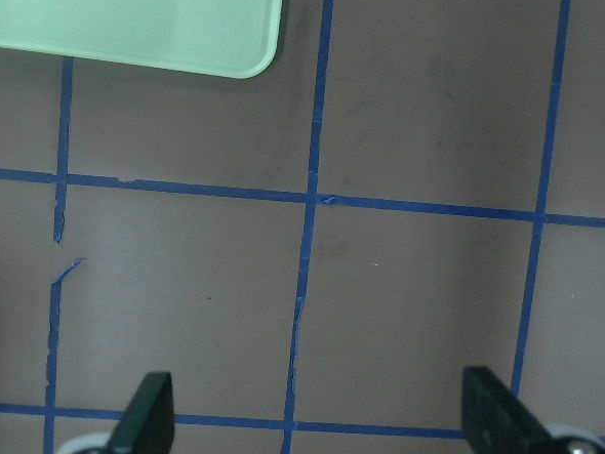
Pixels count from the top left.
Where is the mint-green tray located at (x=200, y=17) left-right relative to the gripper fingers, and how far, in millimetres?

left: 89

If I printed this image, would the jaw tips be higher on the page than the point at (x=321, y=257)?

no

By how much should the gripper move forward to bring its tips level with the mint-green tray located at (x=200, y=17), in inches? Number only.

12.3

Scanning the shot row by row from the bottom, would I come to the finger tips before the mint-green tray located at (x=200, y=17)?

yes

